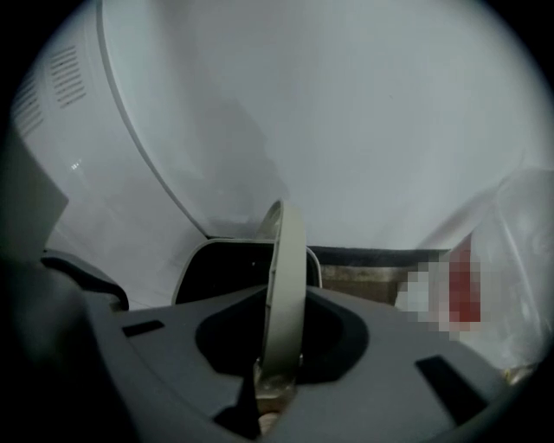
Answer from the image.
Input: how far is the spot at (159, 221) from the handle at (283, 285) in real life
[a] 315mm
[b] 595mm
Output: a
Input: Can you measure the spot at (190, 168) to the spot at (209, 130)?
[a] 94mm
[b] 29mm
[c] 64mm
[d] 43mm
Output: a
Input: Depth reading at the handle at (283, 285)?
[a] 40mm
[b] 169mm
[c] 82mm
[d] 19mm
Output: c
